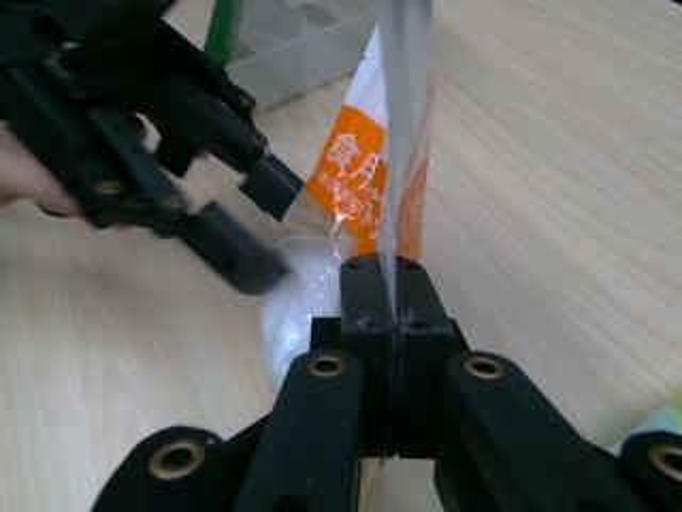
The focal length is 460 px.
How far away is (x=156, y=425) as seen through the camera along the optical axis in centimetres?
22.5

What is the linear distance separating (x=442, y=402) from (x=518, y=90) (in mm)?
343

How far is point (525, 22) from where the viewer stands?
40.9cm

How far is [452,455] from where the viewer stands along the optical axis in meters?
0.070

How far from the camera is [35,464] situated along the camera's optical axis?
8.56 inches

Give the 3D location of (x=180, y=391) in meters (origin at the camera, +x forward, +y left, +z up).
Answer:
(0.235, 0.082, -0.069)

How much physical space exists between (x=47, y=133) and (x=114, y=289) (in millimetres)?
143

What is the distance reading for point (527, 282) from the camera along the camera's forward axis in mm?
259

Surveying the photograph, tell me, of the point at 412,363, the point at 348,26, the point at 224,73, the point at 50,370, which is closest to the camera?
the point at 412,363

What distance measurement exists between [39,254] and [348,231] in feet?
0.769

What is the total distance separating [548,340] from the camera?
0.239 m

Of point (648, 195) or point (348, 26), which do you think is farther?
point (348, 26)

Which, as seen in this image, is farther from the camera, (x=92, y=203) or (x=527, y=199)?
(x=527, y=199)

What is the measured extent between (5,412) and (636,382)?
1.032 feet

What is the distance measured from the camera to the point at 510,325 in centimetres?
24.5

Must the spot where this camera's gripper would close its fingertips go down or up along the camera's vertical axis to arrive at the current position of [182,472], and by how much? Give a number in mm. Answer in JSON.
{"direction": "down", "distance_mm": 19}

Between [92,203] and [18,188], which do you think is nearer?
[92,203]

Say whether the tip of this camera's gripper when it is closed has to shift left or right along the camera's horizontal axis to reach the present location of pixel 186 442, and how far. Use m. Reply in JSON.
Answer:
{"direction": "left", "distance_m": 0.026}

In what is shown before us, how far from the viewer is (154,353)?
0.812 ft

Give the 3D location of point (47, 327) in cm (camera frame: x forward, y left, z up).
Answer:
(26.0, 16.8, -4.1)

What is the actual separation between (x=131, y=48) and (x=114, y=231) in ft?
0.496

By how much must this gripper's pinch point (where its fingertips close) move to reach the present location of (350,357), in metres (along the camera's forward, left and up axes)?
(-0.040, 0.005, -0.009)

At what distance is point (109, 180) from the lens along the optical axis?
156 millimetres

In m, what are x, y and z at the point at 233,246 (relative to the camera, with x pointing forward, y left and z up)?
(0.168, 0.039, 0.004)

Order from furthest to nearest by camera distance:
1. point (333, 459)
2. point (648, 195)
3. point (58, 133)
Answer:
point (648, 195), point (58, 133), point (333, 459)

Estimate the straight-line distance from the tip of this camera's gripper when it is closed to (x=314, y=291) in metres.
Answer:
0.054

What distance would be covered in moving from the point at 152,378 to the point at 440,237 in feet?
0.590
